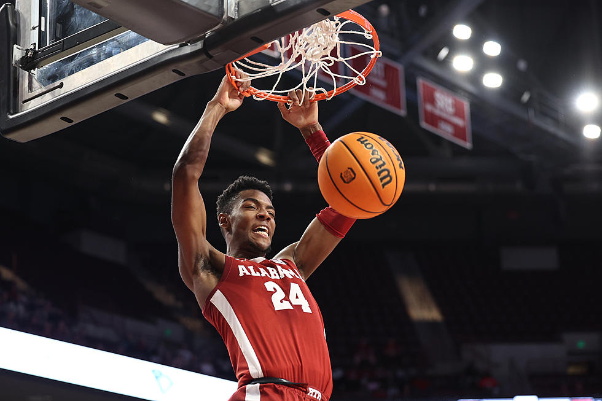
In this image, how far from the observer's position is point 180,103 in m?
12.6

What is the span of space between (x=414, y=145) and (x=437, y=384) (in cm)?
485

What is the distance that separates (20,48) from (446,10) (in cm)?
675

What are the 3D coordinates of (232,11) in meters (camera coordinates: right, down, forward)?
(-0.23, -0.65, 2.53)

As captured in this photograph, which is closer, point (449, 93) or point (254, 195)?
point (254, 195)

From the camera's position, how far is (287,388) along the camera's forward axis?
2.83 m

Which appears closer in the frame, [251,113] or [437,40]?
[437,40]

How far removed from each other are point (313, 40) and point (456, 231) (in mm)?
14360

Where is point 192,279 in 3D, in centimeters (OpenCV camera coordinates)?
(-44, 33, 302)

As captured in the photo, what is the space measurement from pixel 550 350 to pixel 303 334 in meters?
12.7

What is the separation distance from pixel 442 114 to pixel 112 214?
864 centimetres

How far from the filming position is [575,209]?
16828mm

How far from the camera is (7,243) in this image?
1260 cm

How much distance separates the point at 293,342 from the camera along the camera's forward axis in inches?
115

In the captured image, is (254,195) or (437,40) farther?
(437,40)

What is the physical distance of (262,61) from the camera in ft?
12.7

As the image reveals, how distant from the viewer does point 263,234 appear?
3.31m

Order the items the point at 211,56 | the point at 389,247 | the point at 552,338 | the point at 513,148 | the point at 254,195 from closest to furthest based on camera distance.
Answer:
the point at 211,56 → the point at 254,195 → the point at 513,148 → the point at 552,338 → the point at 389,247

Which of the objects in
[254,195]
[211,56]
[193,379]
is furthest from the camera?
[193,379]

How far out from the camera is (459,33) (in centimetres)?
955

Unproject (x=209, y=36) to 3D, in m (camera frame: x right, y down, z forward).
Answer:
(-0.32, -0.57, 2.55)

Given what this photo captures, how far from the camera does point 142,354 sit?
11078mm

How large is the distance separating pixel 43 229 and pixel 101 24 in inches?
483
